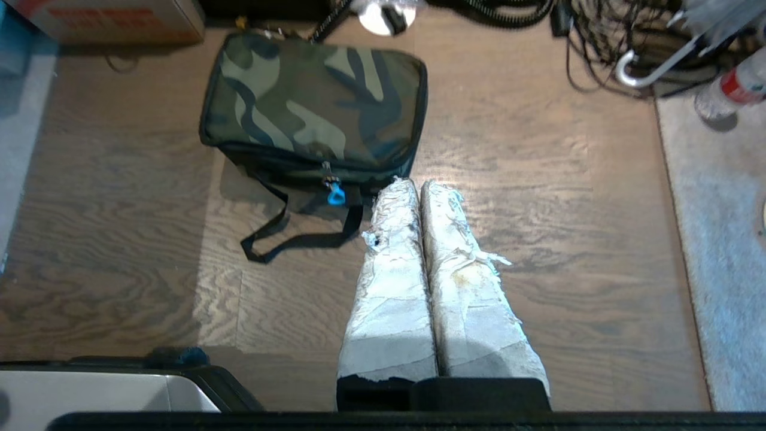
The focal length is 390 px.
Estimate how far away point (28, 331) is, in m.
0.66
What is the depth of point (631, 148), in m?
0.70
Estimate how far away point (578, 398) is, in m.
0.60
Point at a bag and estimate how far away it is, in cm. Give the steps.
Position in the image: (312, 118)
Edges: (202, 140), (411, 167)
Size in pixels = sqrt((411 - 202)**2 + (167 - 140)**2) = 211 px
True size ~ 30.3 cm
Depth = focal length * true size / size in pixels = 390 * 30.3 / 211 = 56.0 cm
